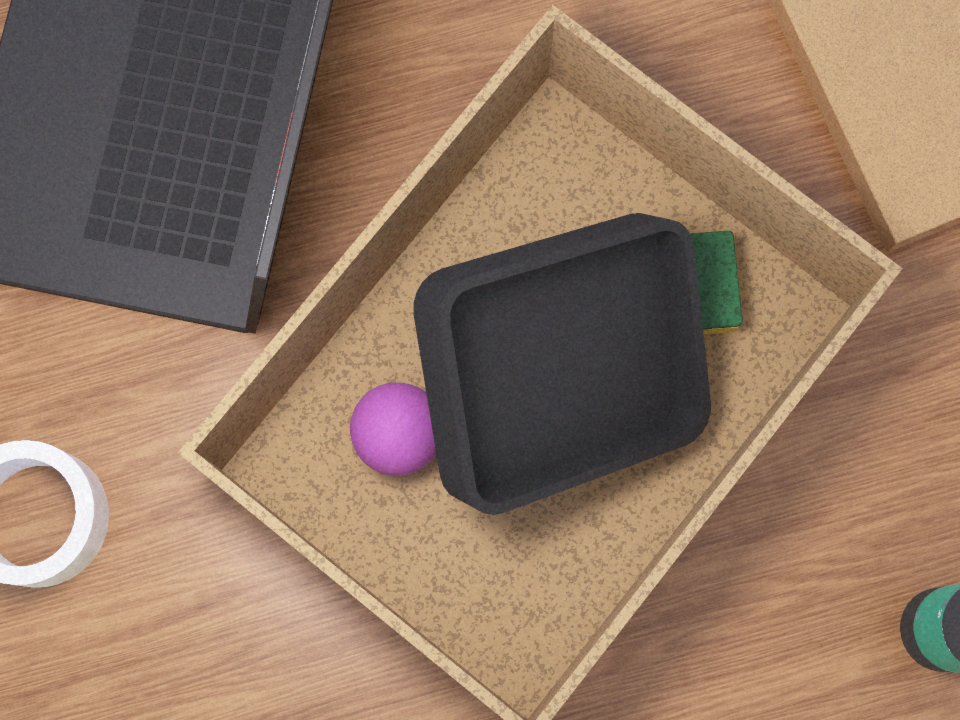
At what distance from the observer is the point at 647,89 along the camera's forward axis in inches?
45.72

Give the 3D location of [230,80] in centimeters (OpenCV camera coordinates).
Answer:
(-18.8, -21.1, 127.6)

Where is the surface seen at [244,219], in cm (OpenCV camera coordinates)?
(-17.5, -10.4, 125.9)

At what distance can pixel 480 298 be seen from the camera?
1.132 meters

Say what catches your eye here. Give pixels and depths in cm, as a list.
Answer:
- tray [563, 360]: 117.6 cm

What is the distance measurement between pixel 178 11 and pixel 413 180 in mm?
269

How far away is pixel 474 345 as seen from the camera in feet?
3.729

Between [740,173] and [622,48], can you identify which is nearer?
[740,173]

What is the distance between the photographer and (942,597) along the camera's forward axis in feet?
3.702

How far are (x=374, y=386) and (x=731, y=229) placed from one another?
0.954ft

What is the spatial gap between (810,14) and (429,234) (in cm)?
32.9

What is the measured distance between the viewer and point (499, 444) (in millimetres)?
1163

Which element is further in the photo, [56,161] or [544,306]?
[56,161]

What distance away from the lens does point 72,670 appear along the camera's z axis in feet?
3.983

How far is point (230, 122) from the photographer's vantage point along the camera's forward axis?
1271mm

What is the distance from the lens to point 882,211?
4.059 ft

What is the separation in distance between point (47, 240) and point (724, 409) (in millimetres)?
516
